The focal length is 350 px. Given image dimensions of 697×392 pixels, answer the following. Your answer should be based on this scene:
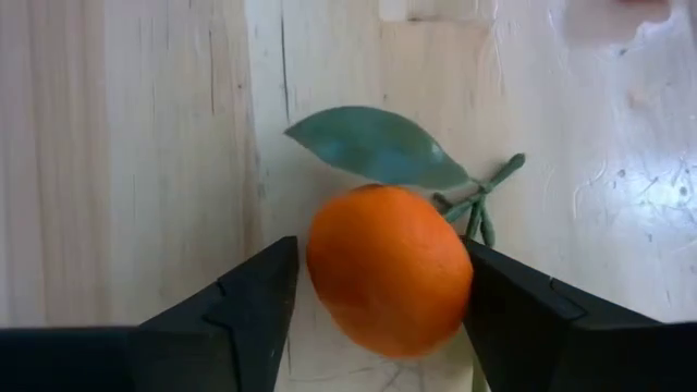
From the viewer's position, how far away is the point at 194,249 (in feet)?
0.35

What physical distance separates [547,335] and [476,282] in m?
0.03

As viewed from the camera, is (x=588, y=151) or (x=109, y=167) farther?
(x=588, y=151)

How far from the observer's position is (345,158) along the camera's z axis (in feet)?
0.31

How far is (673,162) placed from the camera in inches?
5.32

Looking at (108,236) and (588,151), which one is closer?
(108,236)

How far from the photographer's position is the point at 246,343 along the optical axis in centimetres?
6.7

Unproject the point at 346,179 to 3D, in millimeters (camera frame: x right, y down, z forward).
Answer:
(0, -5, 115)

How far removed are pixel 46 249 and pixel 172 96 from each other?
0.06 meters

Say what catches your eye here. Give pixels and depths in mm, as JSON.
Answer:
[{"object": "orange", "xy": [391, 270], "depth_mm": 77}]

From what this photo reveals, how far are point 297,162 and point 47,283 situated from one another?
0.08m

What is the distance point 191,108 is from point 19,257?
0.208 ft

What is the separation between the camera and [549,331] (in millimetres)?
61

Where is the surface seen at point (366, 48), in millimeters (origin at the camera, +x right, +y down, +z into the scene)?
(7, -50, 122)

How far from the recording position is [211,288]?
2.88 inches

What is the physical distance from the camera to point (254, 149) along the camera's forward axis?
112 millimetres

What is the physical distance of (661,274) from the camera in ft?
0.42
